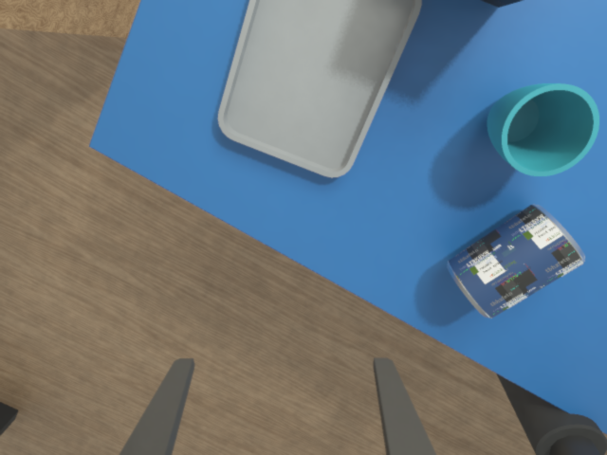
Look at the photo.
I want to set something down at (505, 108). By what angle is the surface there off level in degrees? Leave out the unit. 86
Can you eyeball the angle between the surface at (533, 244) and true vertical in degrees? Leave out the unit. 50
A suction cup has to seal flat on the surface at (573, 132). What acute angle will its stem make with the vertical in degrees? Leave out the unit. 84
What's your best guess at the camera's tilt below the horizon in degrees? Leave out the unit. 66
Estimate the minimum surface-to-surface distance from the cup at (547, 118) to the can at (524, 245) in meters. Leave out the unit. 0.048
